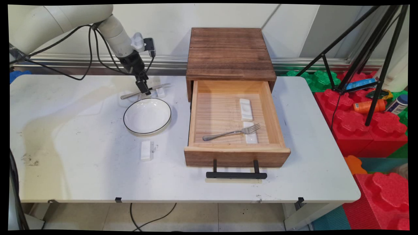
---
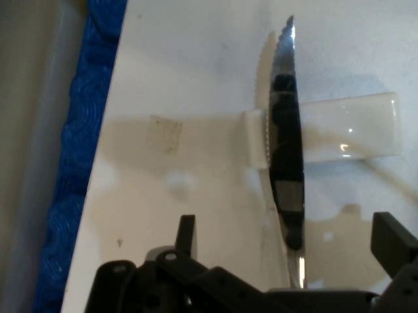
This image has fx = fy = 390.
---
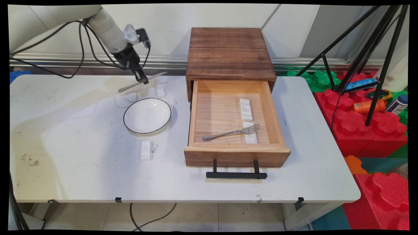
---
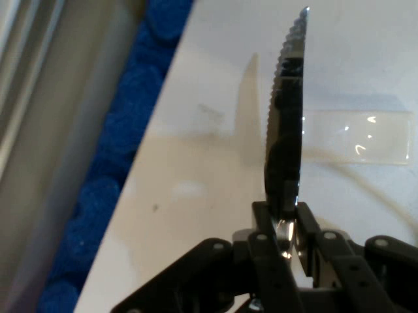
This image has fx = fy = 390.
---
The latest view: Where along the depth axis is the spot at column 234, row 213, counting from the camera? 26.2 cm
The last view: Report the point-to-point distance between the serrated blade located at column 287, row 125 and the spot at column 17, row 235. 38.8 cm
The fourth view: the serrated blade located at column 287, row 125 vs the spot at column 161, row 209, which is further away the spot at column 161, row 209
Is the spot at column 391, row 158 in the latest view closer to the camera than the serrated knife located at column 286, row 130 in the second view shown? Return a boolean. false
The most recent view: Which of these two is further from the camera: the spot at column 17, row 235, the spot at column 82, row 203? the spot at column 82, row 203
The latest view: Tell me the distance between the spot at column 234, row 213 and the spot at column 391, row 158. 10.1 cm
